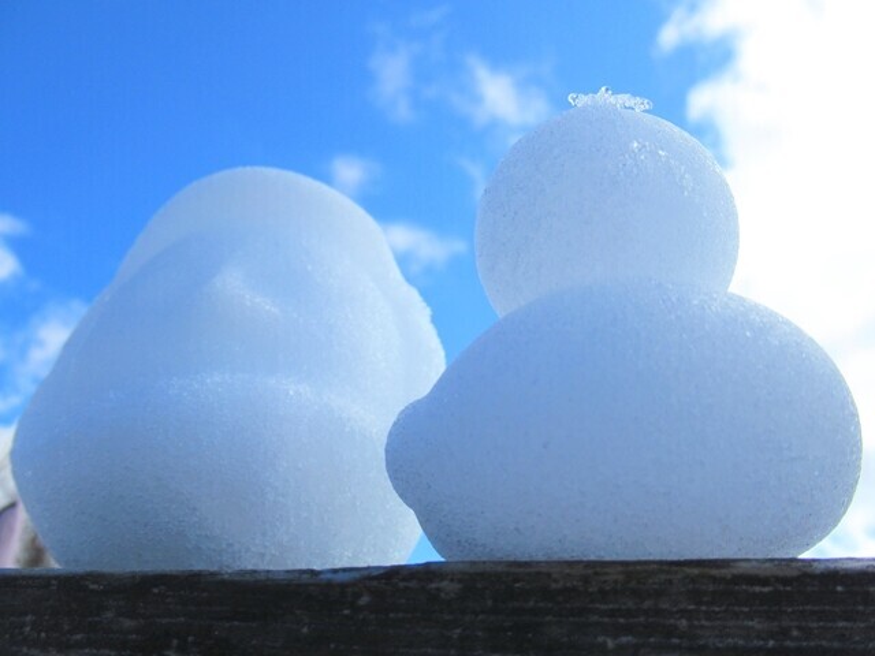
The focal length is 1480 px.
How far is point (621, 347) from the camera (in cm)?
27.9
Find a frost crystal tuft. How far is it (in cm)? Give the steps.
Position in the image: (610, 100)
Edges: (569, 96), (652, 104)
Size in pixels = √((652 - 569)² + (104 - 96)²) = 83 px
True size ≈ 2.0 cm
Distance = focal length × true size / size in pixels = 1480 × 2.0 / 83 = 35.7 cm
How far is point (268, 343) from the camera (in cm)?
33.1
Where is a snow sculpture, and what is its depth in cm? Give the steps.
Position in the image: (624, 369)
Edges: (562, 115), (669, 554)
Size in pixels = √((669 - 562)² + (554 - 115)²) = 452 px
True size ≈ 8.6 cm
Distance = focal length × true size / size in pixels = 1480 × 8.6 / 452 = 28.2 cm
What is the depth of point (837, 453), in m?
0.280
